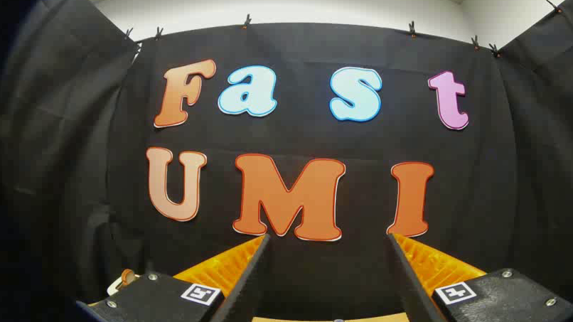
depth of the point at (435,22)
A. 3084 mm
B. 649 mm
C. 1415 mm
D. 6725 mm
=> C
What's the camera depth reading for the point at (339,200)?
A. 680 mm
B. 2537 mm
C. 1054 mm
D. 1636 mm
=> A
What distance separates the point at (495,84) from the point at (335,147)?
A. 1238 mm
B. 466 mm
C. 760 mm
=> C
Depth reading at the point at (440,91)?
A. 656 mm
B. 244 mm
C. 1076 mm
D. 400 mm
=> A
I'd like the distance from the camera to the point at (495,57).
A. 624 mm
B. 417 mm
C. 934 mm
=> A
The point at (335,147) — depth?
A. 1421 mm
B. 344 mm
C. 170 mm
D. 700 mm
=> D
For this image, is the point at (422,129) less than 1400 mm away from the camera?
A. No
B. Yes
=> B
How far away from the viewer does the point at (495,84) sit?
A. 330 mm
B. 611 mm
=> B
